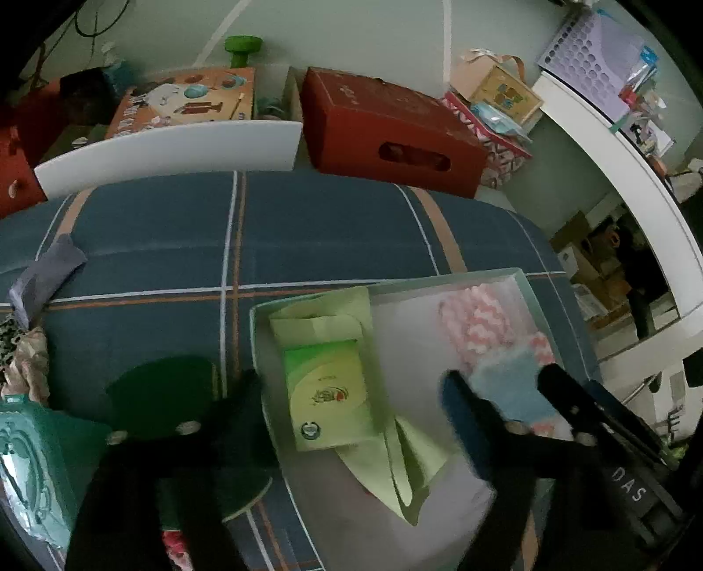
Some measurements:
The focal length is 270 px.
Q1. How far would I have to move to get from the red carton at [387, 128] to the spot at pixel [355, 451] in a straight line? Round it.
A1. About 41 cm.

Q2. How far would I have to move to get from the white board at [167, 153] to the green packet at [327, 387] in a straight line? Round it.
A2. About 31 cm.

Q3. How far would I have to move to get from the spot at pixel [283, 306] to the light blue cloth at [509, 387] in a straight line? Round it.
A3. About 18 cm.

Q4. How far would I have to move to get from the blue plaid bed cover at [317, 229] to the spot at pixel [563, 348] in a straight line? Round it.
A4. About 35 cm.

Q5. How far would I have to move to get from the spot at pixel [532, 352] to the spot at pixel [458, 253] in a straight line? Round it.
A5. About 14 cm.

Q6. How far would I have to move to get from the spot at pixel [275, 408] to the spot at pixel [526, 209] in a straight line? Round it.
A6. About 133 cm.

